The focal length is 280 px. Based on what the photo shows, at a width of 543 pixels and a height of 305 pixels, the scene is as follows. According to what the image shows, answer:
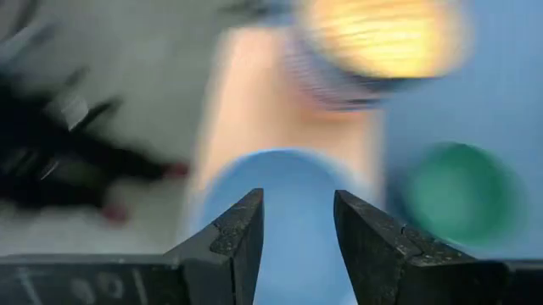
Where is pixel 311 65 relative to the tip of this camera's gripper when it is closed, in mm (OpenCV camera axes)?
(21, -95, 126)

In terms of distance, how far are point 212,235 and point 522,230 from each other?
53.3 centimetres

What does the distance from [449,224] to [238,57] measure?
1.273 feet

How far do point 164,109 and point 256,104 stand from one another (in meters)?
1.105

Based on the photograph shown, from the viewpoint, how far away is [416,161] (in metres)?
0.457

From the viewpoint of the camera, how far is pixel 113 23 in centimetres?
149.4

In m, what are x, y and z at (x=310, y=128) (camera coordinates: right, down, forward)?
(0.041, -0.030, 0.317)

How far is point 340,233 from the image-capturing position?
9.4cm

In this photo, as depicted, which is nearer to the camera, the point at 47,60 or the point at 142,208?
the point at 142,208

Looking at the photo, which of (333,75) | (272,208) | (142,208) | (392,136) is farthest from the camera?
(142,208)

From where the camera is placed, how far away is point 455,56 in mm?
521

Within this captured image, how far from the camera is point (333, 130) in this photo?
0.316 metres

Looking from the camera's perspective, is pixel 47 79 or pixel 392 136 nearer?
pixel 392 136

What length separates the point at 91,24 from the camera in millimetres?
1498

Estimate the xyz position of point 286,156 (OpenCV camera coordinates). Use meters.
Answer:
(0.012, 0.002, 0.282)

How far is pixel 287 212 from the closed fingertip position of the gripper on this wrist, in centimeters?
17.8

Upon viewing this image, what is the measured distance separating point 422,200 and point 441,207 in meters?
0.032

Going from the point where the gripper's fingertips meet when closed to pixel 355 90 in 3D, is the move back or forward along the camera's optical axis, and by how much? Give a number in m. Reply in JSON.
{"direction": "forward", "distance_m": 0.119}

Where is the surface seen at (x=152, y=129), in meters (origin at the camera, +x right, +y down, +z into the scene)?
(-0.568, -0.115, 1.265)

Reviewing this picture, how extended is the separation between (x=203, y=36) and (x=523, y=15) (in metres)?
1.297

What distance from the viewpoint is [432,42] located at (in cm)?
23.8

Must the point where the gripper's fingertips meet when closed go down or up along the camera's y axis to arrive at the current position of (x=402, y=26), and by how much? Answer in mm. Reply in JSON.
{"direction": "up", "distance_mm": 133}

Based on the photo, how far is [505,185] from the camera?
0.397 m

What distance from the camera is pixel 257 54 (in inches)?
13.57

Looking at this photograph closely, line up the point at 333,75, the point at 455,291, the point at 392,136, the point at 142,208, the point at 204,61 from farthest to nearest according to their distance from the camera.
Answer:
the point at 204,61, the point at 142,208, the point at 392,136, the point at 333,75, the point at 455,291

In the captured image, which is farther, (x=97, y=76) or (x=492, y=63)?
(x=97, y=76)

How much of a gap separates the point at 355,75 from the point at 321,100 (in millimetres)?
60
